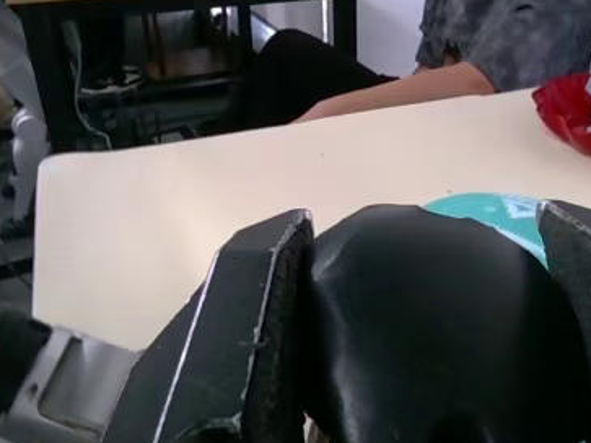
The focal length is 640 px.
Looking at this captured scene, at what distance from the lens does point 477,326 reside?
0.240 ft

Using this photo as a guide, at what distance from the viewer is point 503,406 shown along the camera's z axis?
0.225 feet

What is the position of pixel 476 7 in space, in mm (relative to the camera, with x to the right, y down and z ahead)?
(350, -417, 1180)

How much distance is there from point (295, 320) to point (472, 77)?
1.075 metres

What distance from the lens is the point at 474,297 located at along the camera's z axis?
76 millimetres

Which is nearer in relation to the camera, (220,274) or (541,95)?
(220,274)

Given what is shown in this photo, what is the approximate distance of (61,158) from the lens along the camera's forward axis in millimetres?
742

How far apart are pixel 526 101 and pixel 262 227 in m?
0.874

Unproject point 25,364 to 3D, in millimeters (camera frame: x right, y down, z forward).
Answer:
(-137, 72, 340)

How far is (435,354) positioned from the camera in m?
0.071

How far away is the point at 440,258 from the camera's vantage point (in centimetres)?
8.1

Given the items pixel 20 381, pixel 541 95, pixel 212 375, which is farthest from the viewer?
pixel 541 95

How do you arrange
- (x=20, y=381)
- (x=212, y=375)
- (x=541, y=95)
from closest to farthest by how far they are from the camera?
(x=212, y=375)
(x=20, y=381)
(x=541, y=95)

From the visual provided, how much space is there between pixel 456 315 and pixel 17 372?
0.315 m

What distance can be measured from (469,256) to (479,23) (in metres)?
1.212

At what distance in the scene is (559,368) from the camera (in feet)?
0.241

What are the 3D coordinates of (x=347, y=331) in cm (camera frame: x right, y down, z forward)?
(0.6, 1.3, 7.4)

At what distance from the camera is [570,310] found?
7.9cm

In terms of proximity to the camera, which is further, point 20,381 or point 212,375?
point 20,381

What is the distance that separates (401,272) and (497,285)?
0.040 feet

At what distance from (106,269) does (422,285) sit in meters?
0.512

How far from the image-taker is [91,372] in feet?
1.153

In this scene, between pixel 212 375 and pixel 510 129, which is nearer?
pixel 212 375
